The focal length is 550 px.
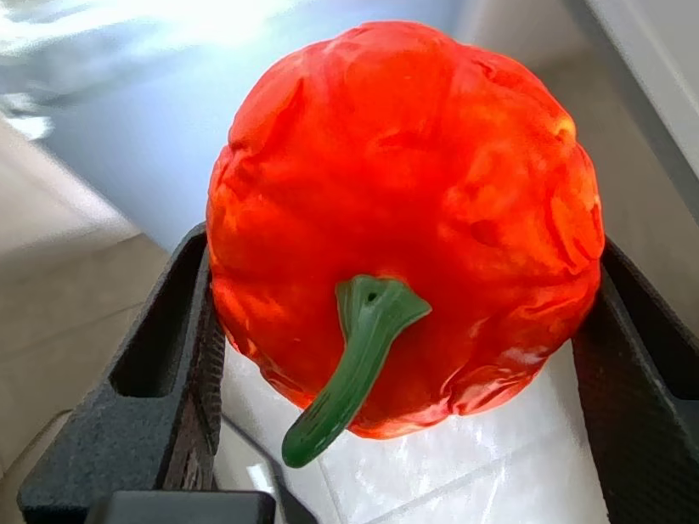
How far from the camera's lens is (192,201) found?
0.896 meters

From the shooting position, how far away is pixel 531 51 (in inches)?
49.07

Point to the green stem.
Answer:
(357, 359)

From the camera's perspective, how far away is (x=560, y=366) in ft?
3.722

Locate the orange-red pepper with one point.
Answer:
(403,215)

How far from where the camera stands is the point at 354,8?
660 millimetres
